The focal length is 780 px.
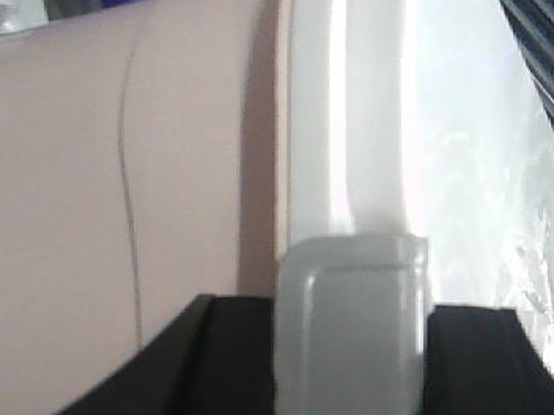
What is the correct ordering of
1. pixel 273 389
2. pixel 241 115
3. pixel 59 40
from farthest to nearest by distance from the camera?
1. pixel 59 40
2. pixel 241 115
3. pixel 273 389

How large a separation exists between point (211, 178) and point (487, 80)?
3.85 inches

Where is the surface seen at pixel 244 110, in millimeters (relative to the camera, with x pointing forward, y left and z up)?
(123, 5, 15)

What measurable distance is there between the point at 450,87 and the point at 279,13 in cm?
4.8

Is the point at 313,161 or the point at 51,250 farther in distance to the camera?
the point at 51,250

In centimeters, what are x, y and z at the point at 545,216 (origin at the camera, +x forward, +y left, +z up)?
(26.5, -9.3, -0.3)

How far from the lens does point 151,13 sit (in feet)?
0.512

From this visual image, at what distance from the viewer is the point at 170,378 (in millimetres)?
89

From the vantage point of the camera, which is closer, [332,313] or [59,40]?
[332,313]

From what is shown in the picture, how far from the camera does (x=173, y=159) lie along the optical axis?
12.3 cm

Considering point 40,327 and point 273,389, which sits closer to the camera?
point 273,389

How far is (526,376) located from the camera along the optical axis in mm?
92

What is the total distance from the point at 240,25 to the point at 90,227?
41mm

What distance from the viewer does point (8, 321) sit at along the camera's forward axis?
0.457ft

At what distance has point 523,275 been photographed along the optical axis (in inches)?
8.67

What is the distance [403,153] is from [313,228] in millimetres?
17

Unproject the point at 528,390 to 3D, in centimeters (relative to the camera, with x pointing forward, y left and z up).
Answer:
(8.9, -2.9, -2.1)

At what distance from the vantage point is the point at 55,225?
5.24 inches

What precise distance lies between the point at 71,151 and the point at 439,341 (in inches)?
2.79

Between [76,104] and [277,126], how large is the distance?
0.045 meters

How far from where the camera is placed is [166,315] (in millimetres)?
121

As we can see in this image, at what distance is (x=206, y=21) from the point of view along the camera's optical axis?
0.444 ft

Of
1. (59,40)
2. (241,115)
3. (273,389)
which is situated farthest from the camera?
(59,40)
